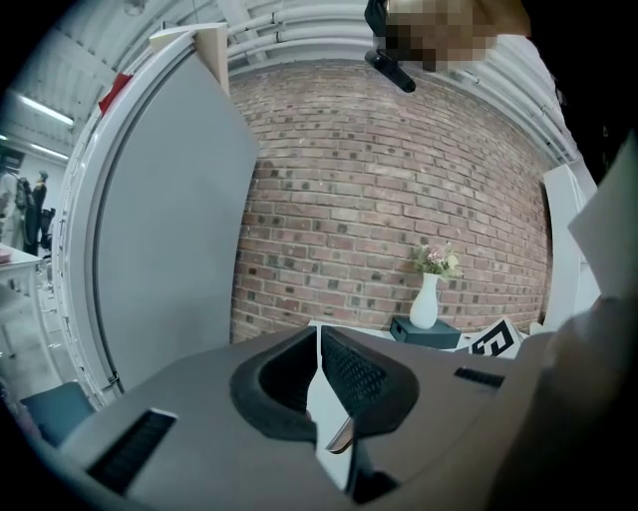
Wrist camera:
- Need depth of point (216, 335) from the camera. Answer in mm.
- about 510mm
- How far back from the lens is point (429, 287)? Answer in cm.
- about 49.0cm
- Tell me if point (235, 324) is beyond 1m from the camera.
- no
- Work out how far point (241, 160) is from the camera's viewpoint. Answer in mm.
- about 508mm
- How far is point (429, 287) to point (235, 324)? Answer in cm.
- about 89.5cm
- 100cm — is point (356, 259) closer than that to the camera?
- yes
